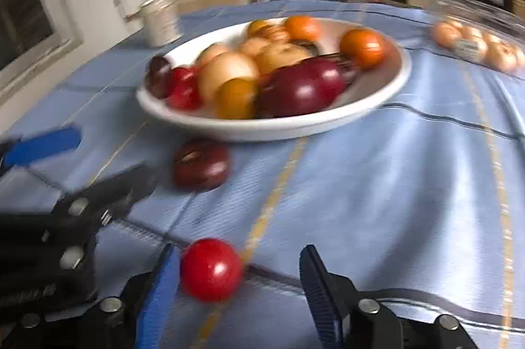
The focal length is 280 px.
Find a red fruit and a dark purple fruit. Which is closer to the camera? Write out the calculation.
Red fruit: pixel (211, 268), depth: about 12.1 cm
Dark purple fruit: pixel (158, 82), depth: about 22.5 cm
Compare the depths: 12.1 < 22.5
Closer to the camera: red fruit
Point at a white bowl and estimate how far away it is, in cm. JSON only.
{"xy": [377, 94], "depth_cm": 15.9}
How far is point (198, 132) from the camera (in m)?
0.189
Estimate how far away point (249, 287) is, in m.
0.135
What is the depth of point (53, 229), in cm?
8.0
